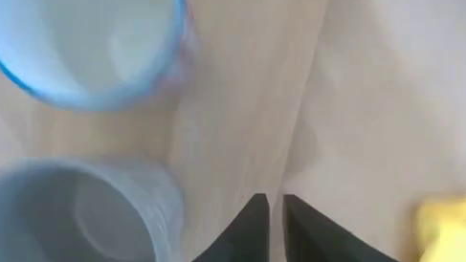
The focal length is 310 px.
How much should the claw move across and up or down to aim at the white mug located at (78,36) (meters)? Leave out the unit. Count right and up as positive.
(-0.077, 0.059)
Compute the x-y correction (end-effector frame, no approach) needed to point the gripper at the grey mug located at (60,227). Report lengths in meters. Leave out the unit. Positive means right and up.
(-0.136, -0.062)
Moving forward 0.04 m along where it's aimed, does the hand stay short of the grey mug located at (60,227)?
Yes.
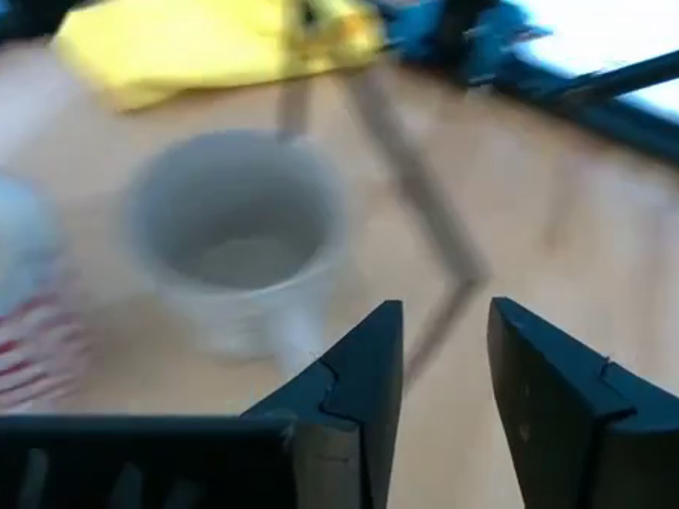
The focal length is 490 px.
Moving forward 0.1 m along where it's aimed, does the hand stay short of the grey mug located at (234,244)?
Yes.
